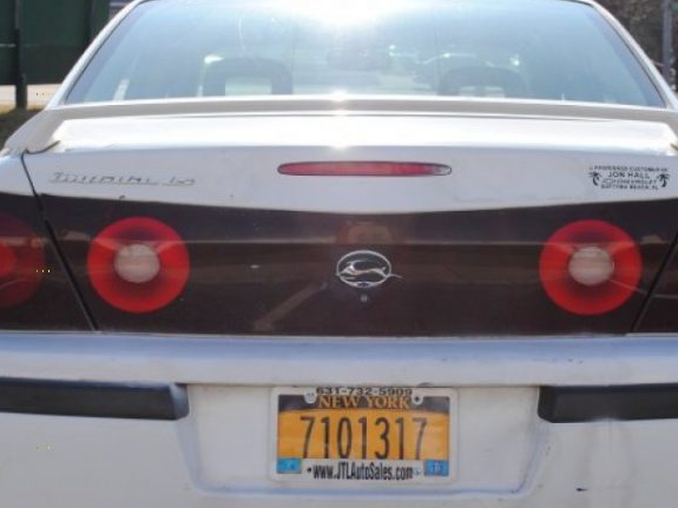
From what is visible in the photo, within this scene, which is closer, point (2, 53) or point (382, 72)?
point (382, 72)

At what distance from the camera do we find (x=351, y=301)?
2.64 m

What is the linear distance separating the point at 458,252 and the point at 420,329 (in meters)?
0.18

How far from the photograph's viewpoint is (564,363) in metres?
2.58

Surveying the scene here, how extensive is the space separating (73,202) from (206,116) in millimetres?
418

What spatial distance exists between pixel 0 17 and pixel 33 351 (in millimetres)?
15555

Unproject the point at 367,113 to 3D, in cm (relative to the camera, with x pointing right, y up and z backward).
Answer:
(7, 34, -294)

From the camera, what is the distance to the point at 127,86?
11.6 feet

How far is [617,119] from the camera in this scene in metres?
3.01

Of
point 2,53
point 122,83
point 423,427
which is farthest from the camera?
point 2,53

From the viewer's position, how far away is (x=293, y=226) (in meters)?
2.63

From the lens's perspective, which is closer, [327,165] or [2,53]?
[327,165]

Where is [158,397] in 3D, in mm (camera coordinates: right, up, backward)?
(-378, -301, -2573)

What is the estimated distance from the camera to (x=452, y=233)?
263cm

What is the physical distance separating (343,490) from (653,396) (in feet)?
2.26

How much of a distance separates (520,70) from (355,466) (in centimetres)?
158

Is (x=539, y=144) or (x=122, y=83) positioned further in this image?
(x=122, y=83)

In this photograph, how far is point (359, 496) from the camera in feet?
8.45

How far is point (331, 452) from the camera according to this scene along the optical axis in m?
2.59

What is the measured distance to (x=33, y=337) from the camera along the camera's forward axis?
269 centimetres

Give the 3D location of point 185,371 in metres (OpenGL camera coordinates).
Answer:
(-0.32, -0.25, -2.59)

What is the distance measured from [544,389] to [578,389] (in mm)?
72

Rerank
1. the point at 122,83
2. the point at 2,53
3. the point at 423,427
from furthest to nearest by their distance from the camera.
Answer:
1. the point at 2,53
2. the point at 122,83
3. the point at 423,427
